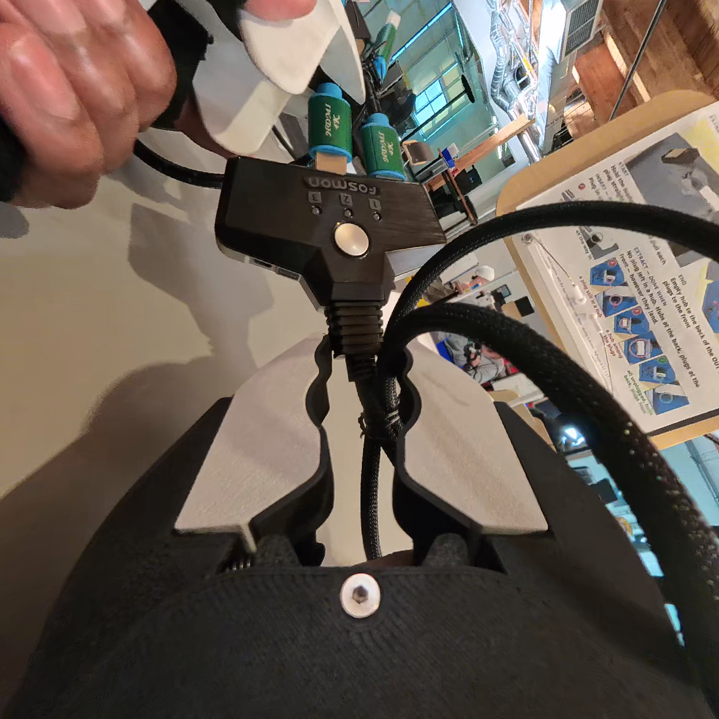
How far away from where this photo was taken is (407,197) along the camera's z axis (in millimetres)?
150

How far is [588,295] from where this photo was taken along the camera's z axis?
0.364m

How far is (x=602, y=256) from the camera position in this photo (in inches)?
14.03

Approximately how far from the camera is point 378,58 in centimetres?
17.3

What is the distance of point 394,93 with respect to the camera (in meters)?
4.798

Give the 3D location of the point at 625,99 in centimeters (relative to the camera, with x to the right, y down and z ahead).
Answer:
(332.5, -324.5, 413.4)

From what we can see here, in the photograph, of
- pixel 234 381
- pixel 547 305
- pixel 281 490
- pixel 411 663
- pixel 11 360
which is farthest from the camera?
pixel 547 305

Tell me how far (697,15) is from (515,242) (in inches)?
183.62

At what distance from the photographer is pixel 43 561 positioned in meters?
0.090

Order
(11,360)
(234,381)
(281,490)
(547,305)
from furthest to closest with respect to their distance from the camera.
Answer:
(547,305) > (234,381) > (11,360) > (281,490)

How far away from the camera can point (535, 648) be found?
44 millimetres

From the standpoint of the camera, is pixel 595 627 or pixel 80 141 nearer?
pixel 595 627

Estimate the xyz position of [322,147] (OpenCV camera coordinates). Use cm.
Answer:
(-1.6, -9.4, 15.2)

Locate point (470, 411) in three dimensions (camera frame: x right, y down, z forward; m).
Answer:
(0.030, 0.013, 0.089)

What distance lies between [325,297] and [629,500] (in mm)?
102

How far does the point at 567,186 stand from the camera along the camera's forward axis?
362mm

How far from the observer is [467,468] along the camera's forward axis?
74mm

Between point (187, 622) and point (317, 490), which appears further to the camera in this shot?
point (317, 490)

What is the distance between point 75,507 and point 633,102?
20.156 ft

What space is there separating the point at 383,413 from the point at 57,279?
0.403 feet

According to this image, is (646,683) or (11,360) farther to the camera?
(11,360)

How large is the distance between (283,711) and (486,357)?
2517 mm

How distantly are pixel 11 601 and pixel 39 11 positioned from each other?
13.1 centimetres
